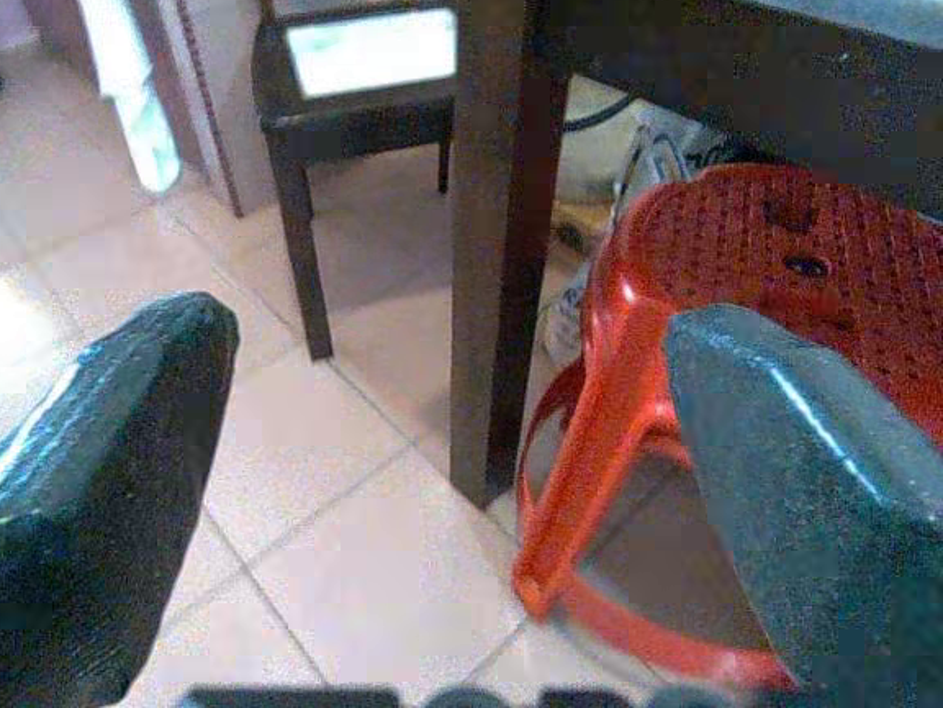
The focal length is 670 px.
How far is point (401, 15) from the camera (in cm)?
100.6
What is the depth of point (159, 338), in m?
0.082
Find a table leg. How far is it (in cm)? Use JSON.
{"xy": [511, 94], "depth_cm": 44.9}
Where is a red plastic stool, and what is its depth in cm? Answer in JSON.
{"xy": [842, 266], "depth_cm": 50.0}
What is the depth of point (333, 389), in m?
1.012
